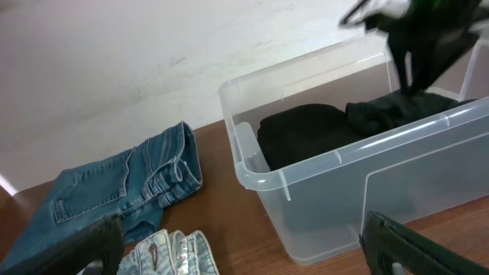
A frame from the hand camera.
- Q: lateral offset of the black garment located at (308, 130) from the end effector's fingertips. I need it in m. Digits only. Positive means right.
= +0.095
- Does the end effector need a leftward or rightward shift to align with the container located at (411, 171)?
= right
- What's the straight-line gap from fingertip to the denim located at (126, 186) in m? Digits only.
= 0.372
- Moving forward 0.11m along where it's aimed, does the hand stay short of the black garment located at (308, 130)?
= yes
